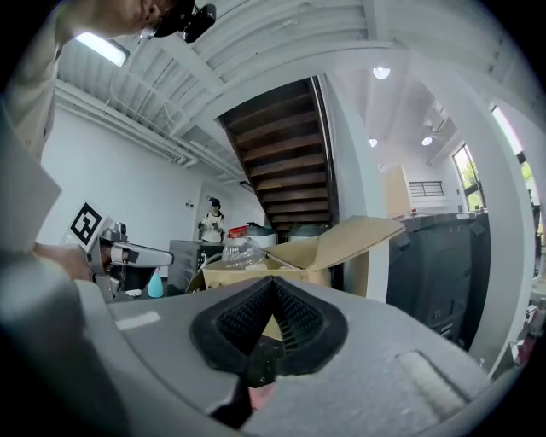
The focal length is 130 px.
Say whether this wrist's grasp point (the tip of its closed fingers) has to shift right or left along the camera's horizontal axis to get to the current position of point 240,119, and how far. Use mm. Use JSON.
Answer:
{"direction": "left", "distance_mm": 412}

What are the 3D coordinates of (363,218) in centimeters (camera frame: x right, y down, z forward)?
(36.1, 1.4, 45.8)

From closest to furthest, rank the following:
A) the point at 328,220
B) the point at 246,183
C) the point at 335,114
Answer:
the point at 335,114, the point at 328,220, the point at 246,183

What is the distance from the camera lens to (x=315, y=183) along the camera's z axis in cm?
178.6

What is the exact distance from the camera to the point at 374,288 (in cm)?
41.3

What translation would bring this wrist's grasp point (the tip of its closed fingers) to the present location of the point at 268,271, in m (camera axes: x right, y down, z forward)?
(-0.011, 0.117, 0.262)

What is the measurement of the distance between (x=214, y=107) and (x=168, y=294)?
1.75 meters

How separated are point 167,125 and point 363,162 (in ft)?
8.24

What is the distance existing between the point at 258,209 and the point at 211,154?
2.36 metres

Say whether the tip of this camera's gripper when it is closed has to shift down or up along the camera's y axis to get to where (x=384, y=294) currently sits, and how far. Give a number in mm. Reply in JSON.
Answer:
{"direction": "down", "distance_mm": 274}

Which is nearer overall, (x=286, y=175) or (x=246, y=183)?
(x=286, y=175)

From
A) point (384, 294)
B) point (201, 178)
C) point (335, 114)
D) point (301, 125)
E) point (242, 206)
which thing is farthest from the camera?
point (242, 206)

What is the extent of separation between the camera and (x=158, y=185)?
172.5 cm

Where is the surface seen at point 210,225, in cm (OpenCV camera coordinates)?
(-132.9, 21.6, 251.0)

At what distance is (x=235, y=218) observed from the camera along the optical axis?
10.881 feet

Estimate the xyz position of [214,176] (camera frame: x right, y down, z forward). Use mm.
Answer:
(-1385, -909, 2765)

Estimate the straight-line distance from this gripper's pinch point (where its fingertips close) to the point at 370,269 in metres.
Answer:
0.55

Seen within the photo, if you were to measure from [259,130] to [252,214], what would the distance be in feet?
8.81

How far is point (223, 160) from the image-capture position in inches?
83.92

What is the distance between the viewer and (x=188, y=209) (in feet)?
7.36

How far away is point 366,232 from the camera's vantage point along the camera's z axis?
318 mm

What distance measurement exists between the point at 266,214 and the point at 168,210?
5.938 ft

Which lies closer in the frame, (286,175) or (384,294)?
(384,294)

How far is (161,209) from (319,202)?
105.33 inches

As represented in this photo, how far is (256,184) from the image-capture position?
82.58 inches

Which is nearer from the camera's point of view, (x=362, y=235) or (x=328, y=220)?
(x=362, y=235)

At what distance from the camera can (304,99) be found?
1060 mm
